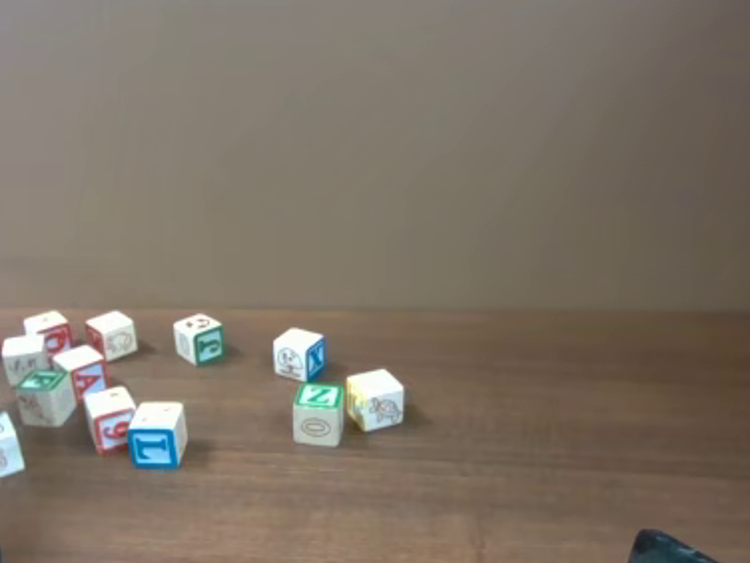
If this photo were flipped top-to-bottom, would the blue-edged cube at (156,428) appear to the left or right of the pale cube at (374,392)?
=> Left.
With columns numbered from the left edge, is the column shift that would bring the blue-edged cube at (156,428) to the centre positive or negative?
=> Positive.
